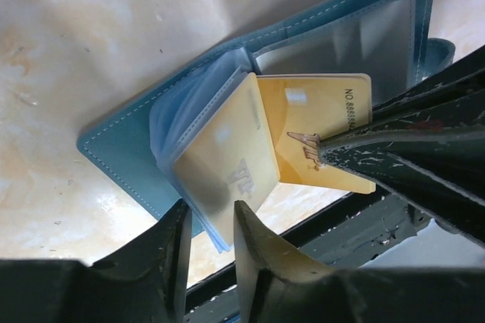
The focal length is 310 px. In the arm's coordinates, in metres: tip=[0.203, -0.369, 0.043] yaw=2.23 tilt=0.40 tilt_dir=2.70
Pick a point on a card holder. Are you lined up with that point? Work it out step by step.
Card holder: at (113, 143)
Spot straight below the gripper: (210, 208)
Error right in the picture ≈ -0.037 m
Error up in the picture ≈ 0.030 m
Picture right, in the arm's axes = (cos(yaw), sin(yaw)) = (cos(2.23), sin(2.23)) = (-0.612, 0.790)
Picture up, in the arm's axes = (-sin(yaw), cos(yaw)) = (-0.790, -0.612)
Move = error right · picture right + error up · picture up = -0.037 · (-0.612, 0.790) + 0.030 · (-0.790, -0.612) = (-0.001, -0.048) m
Target = tip + move = (0.203, -0.369) + (-0.001, -0.048) = (0.202, -0.417) m
Length of the move = √((-0.001)² + (-0.048)²) = 0.048 m
Lined up (within 0.02 m)? 0.048 ≥ 0.02, so no
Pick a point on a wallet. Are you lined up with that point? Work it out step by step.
Wallet: at (357, 34)
Spot straight below the gripper: (210, 208)
Error right in the picture ≈ 0.061 m
Error up in the picture ≈ 0.074 m
Picture right, in the arm's axes = (cos(yaw), sin(yaw)) = (cos(2.23), sin(2.23)) = (-0.612, 0.790)
Picture up, in the arm's axes = (-sin(yaw), cos(yaw)) = (-0.790, -0.612)
Move = error right · picture right + error up · picture up = 0.061 · (-0.612, 0.790) + 0.074 · (-0.790, -0.612) = (-0.096, 0.003) m
Target = tip + move = (0.203, -0.369) + (-0.096, 0.003) = (0.107, -0.366) m
Length of the move = √((-0.096)² + 0.003²) = 0.096 m
Lined up (within 0.02 m)? 0.096 ≥ 0.02, so no
